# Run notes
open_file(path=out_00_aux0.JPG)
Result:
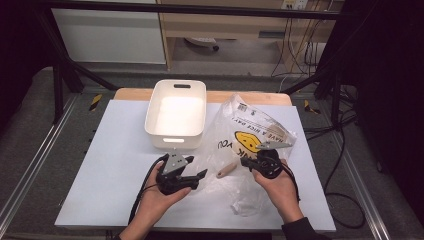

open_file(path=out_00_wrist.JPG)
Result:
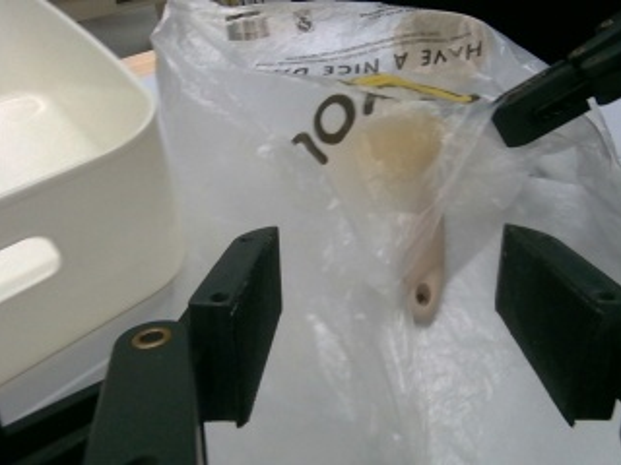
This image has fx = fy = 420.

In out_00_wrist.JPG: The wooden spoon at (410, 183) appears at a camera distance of 10.5 inches.
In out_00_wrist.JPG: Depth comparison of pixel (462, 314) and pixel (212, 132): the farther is pixel (212, 132).
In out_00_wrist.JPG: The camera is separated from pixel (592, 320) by 2.6 inches.
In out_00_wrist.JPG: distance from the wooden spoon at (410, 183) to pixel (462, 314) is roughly 3.7 inches
